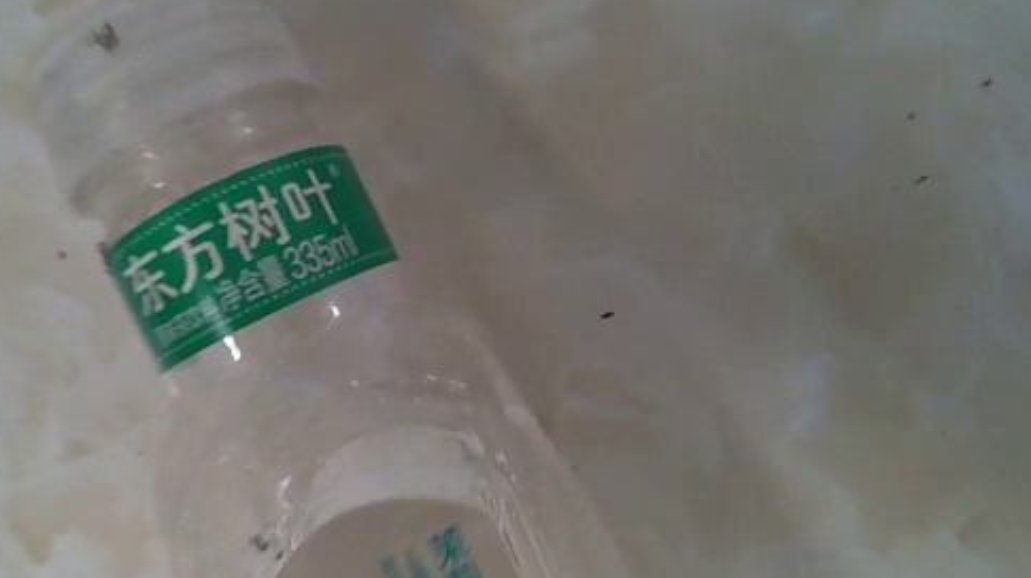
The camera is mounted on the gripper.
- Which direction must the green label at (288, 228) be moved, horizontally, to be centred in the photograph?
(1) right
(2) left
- 1
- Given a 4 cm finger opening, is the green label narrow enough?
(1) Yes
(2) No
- 1
